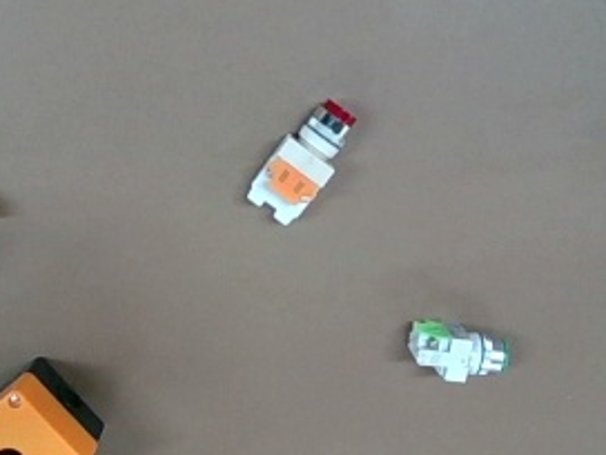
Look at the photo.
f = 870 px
Operator: Is the point at 208,43 more than 40 cm from where the picture was taken? Return a boolean.
Robot: True
Operator: Is the point at 419,320 less than 100 cm away from where the picture was taken? Return a boolean.
Robot: True
Operator: How far is the point at 183,137 from me, looking through this camera (cm)? Use a full sentence.
Robot: The z-distance from the camera to the point at 183,137 is 57.5 cm.
Operator: At what distance from the camera does the point at 328,126 appear (cm)? Use a full sentence.
Robot: The camera depth at the point at 328,126 is 55.6 cm.
Operator: camera to the point at 486,16 distance pls
Measure in cm. Use a full sentence.
Robot: From the lens, the point at 486,16 is about 56.7 cm away.
